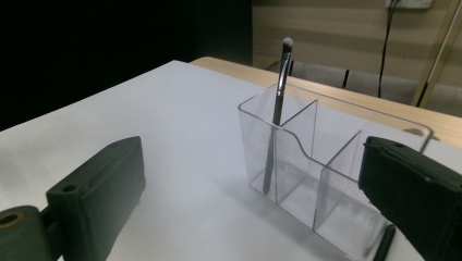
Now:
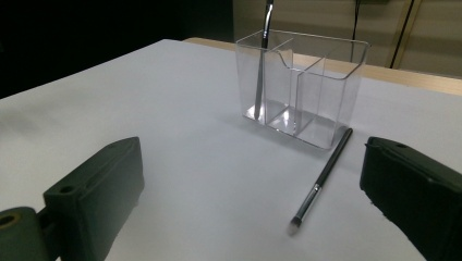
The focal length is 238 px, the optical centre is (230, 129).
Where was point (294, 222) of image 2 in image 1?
out of view
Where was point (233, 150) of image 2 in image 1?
[233, 244]
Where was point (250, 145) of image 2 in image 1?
[254, 236]
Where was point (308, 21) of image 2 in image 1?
[333, 30]
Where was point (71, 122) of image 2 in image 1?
[55, 174]
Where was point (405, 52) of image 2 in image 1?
[445, 67]
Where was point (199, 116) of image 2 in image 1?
[198, 180]
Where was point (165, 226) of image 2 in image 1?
out of view
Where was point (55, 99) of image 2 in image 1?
[47, 138]
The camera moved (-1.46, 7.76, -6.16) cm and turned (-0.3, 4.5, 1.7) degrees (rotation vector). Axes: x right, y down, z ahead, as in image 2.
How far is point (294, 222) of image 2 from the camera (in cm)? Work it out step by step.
In image 1: out of view, so can't triangulate
Estimated depth ≈ 18.8 cm
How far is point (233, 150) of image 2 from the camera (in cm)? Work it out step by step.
In image 1: (233, 244)
Lens distortion: small
With the camera's turn undone = (233, 244) rotated by (0.3, -4.5, -1.7) degrees = (218, 243)
Shift in y = 243 - 150 = 93 px
Pixels from centre = 243 - 129 = 114 px
Depth = (focal length × move down - pixels from centre × move ahead) / shift = (238 × 7.76 - 114 × (-6.16)) / 93 = (1846.88 - (-702.24)) / 93 = 2549.12 / 93 = 27.4 cm
